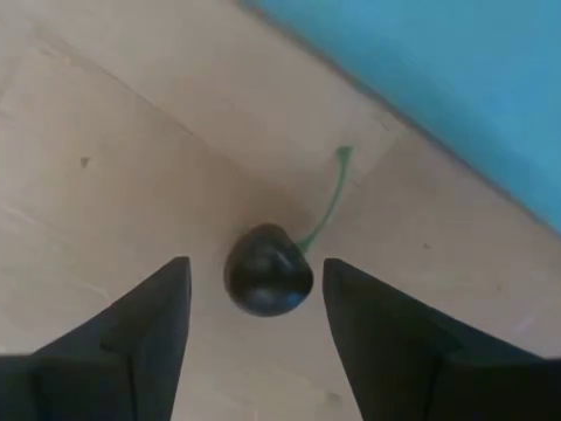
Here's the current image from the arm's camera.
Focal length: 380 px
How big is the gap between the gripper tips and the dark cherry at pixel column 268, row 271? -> ~0.003 metres.
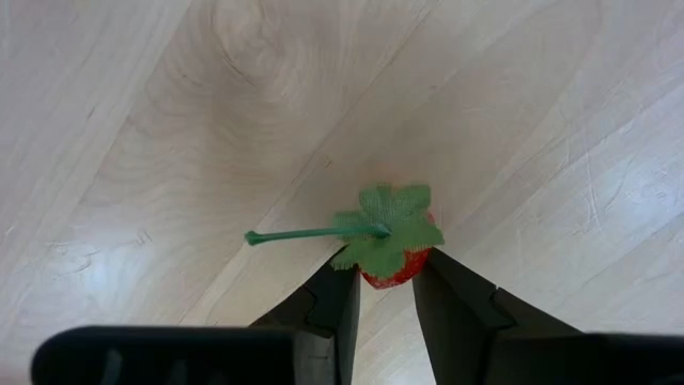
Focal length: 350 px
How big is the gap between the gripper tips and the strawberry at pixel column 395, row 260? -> ~0.015 metres.
